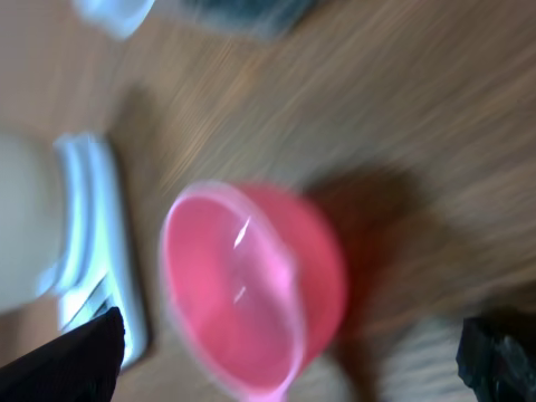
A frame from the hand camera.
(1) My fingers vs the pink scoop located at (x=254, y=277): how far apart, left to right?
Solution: 0.7 in to the left
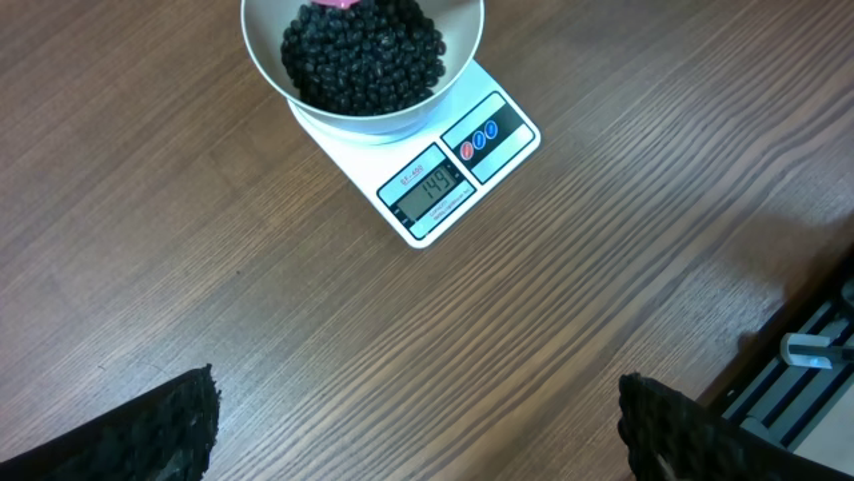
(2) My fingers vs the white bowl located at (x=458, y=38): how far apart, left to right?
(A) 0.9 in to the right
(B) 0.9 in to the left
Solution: A
